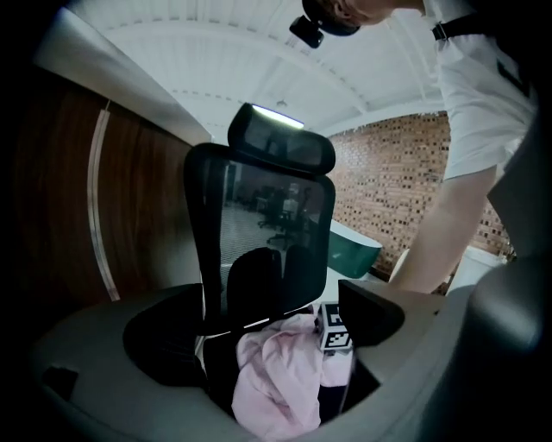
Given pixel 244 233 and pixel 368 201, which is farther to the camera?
pixel 368 201

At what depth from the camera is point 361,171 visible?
1.885 meters

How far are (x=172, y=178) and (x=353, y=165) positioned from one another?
2.569m

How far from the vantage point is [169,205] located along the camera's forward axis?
0.295m

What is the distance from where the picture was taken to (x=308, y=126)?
301.5 centimetres

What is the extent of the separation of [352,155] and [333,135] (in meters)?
0.772

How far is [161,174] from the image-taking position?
24.3cm

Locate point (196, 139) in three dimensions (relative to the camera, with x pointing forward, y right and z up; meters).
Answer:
(0.327, -0.240, 0.244)

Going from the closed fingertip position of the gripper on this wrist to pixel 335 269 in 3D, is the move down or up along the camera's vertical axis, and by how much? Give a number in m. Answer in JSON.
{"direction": "down", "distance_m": 0.650}

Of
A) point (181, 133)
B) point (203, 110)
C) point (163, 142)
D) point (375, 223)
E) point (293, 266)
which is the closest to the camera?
point (163, 142)

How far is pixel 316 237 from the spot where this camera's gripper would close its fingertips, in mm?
342

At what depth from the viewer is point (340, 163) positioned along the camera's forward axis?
7.518 ft

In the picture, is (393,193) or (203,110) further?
(203,110)

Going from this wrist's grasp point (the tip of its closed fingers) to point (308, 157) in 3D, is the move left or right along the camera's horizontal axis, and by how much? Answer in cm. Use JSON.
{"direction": "right", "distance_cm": 9.8}

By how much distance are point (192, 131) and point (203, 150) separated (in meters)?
0.108

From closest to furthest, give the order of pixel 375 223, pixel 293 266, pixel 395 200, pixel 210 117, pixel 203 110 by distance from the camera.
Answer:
pixel 293 266 → pixel 395 200 → pixel 375 223 → pixel 203 110 → pixel 210 117

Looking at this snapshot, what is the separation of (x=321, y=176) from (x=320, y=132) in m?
3.201

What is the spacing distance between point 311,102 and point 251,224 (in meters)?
3.008

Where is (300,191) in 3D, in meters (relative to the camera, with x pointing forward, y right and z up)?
(0.395, 0.081, 0.087)

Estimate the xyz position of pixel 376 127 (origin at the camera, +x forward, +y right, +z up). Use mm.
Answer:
(1550, 1686, 1518)

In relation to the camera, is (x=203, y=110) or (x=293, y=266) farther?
(x=203, y=110)

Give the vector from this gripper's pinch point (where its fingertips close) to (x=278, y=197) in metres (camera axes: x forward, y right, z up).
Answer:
(0.256, 0.002, 0.115)

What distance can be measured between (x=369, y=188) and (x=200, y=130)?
2.265m

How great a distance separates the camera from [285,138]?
0.344 meters

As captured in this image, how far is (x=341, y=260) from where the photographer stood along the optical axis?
1.573m

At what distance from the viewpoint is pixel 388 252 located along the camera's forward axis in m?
1.449

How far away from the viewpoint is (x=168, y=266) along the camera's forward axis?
318mm
